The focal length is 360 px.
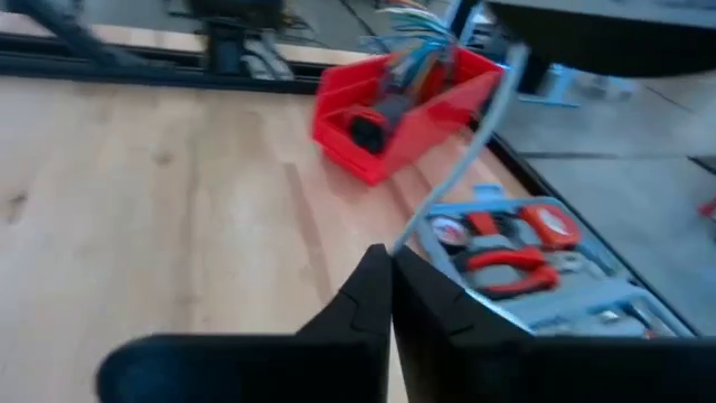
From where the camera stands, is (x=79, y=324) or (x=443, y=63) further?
(x=443, y=63)

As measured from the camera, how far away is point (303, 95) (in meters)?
0.52

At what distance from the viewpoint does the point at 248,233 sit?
318mm

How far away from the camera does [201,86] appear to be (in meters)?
0.47

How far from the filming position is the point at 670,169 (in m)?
2.63

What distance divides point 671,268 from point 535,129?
47.46 inches

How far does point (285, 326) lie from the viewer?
0.26 metres

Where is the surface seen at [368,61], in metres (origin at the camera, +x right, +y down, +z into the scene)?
(0.013, -0.158, 0.410)

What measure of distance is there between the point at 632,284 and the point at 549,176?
2017mm

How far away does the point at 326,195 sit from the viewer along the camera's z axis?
14.84 inches

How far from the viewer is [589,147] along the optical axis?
8.536ft

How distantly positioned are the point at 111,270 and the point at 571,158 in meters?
2.69

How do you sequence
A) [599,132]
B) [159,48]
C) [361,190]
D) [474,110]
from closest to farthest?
[361,190] → [159,48] → [474,110] → [599,132]

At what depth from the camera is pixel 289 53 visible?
593 mm

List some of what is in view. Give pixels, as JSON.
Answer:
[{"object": "white cord", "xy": [478, 142]}]

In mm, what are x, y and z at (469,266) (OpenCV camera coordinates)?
(100, 58, 324)

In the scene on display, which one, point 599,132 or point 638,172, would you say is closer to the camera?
point 638,172

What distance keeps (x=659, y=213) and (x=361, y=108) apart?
98.91 inches
